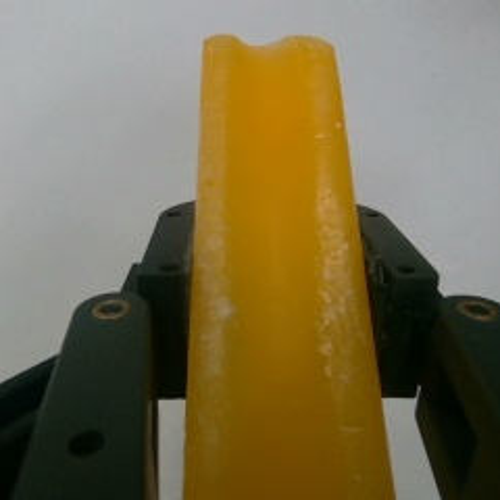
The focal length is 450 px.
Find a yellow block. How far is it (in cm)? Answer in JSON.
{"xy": [286, 438], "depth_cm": 7.0}
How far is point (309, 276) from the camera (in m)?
0.083
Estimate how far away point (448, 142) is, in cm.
22.6
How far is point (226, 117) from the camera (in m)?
0.101
